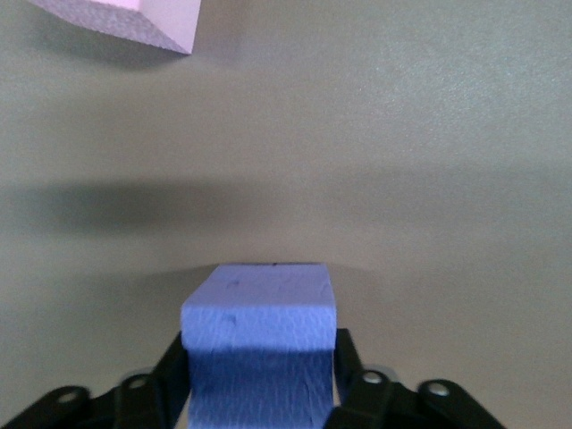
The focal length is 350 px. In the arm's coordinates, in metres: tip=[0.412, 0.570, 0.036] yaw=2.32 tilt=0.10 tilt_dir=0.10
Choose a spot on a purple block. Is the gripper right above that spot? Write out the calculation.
Purple block: at (260, 339)
Going straight down, the gripper lands at: (265, 341)
Offset right in the image ≈ 0.003 m
Offset up in the image ≈ 0.022 m
Image right, in the arm's axes = (cos(yaw), sin(yaw)) = (cos(2.32), sin(2.32)) = (-0.681, 0.732)
Image up, in the arm's axes = (-sin(yaw), cos(yaw)) = (-0.732, -0.681)
Move = offset right × image right + offset up × image up = 0.003 × (-0.681, 0.732) + 0.022 × (-0.732, -0.681) = (-0.018, -0.013) m
New position = tip + move = (0.412, 0.570) + (-0.018, -0.013) = (0.394, 0.557) m
Length of the move = √((-0.018)² + (-0.013)²) = 0.022 m
Lined up (within 0.02 m)? 0.022 ≥ 0.02, so no
